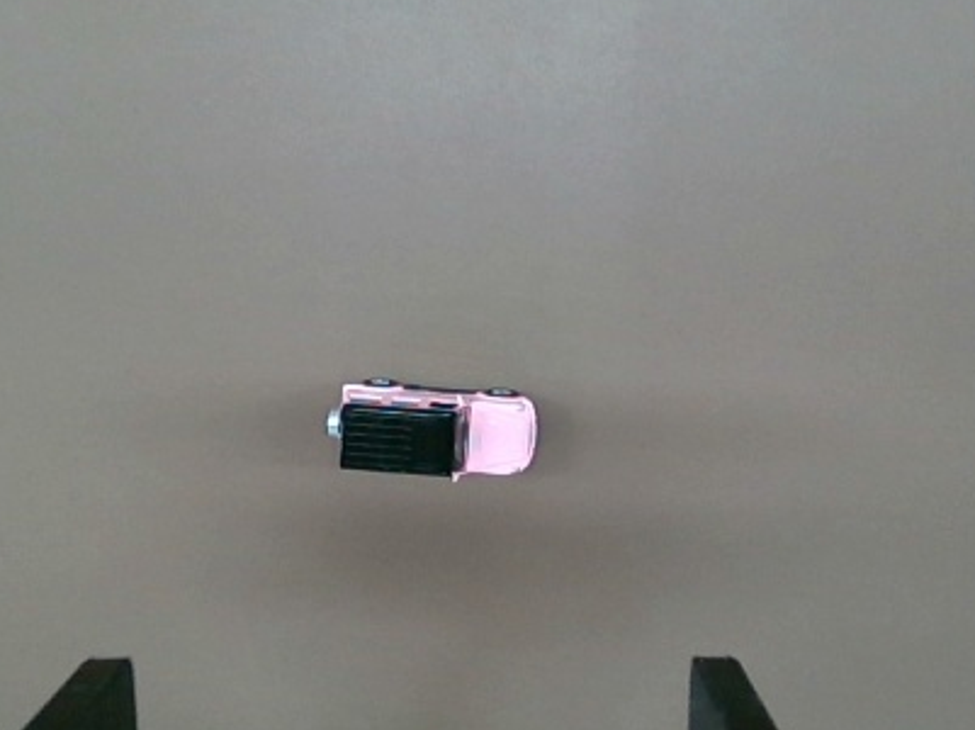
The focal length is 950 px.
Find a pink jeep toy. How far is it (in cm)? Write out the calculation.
Location: (395, 427)
Opposite edges: (328, 420), (537, 438)
Size in pixels = √((537 - 328)² + (438 - 420)²) = 210 px
Physical size ≈ 13.1 cm
Distance from the camera = focal length · physical size / size in pixels = 950 · 13.1 / 210 = 59.3 cm
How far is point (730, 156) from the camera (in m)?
0.591
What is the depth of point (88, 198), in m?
0.612
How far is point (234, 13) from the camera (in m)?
0.589
